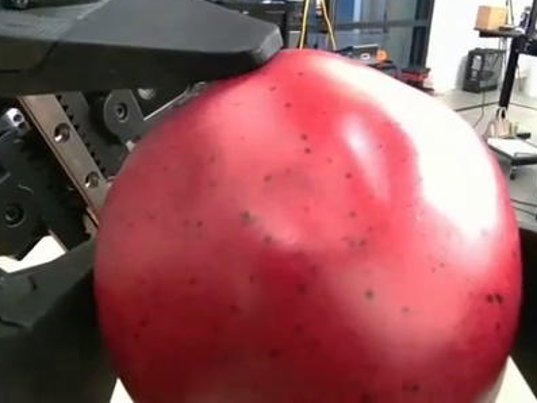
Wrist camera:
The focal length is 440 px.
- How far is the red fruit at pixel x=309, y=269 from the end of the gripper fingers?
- ~0.048 m
